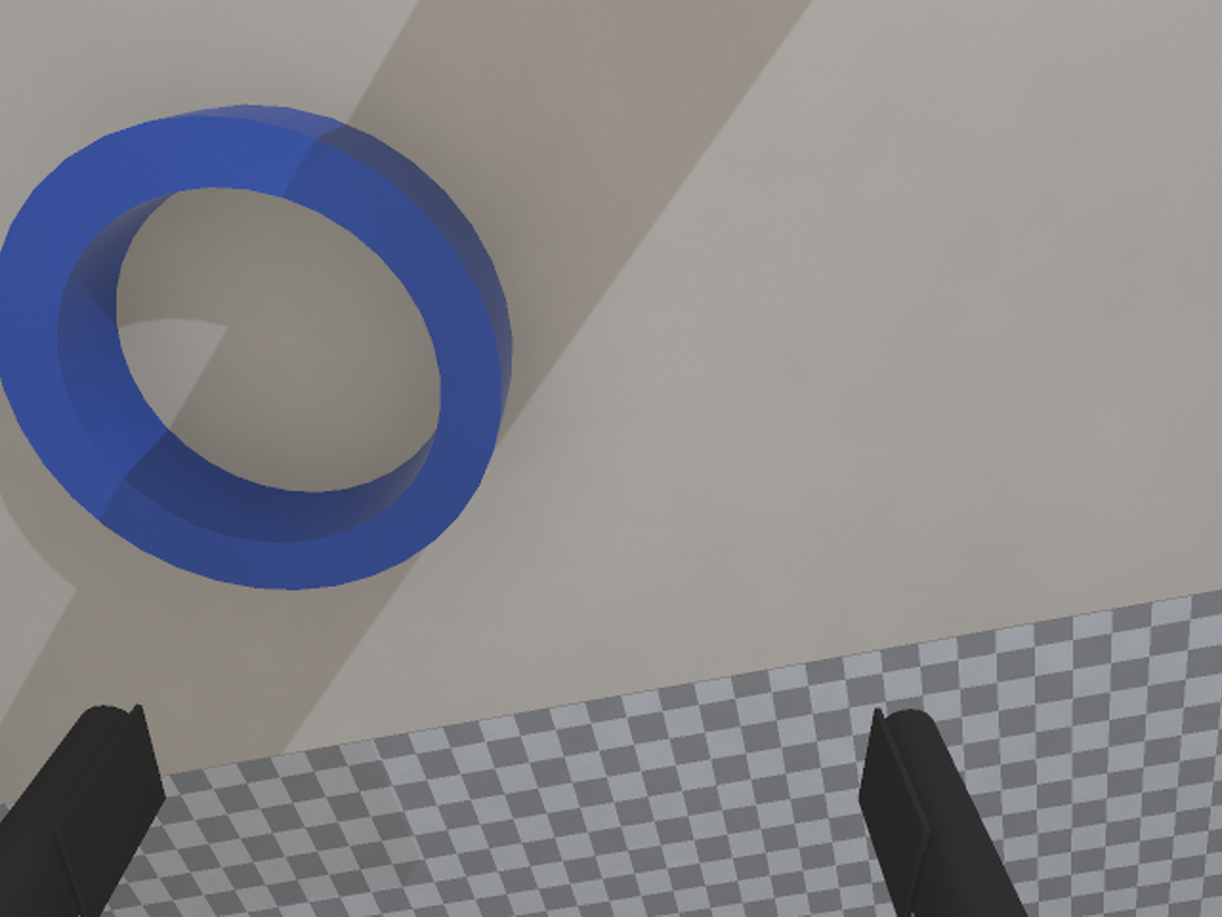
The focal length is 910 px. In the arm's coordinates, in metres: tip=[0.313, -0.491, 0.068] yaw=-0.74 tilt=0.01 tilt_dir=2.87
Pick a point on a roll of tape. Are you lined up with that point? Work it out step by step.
Roll of tape: pixel (128, 440)
Where the gripper would land: (554, 424)
Offset right in the image ≈ -0.093 m
Offset up in the image ≈ 0.001 m
Image right, in the arm's axes = (cos(yaw), sin(yaw)) = (cos(-0.74), sin(-0.74)) = (0.738, -0.674)
Image up, in the arm's axes = (-sin(yaw), cos(yaw)) = (0.674, 0.738)
Move = offset right * image right + offset up * image up = -0.093 * (0.738, -0.674) + 0.001 * (0.674, 0.738) = (-0.068, 0.063) m
Goal = tip + move = (0.313, -0.491) + (-0.068, 0.063) = (0.245, -0.428) m
Length of the move = sqrt((-0.068)^2 + 0.063^2) = 0.093 m
Lined up (within 0.02 m)? 0.093 >= 0.02, so no
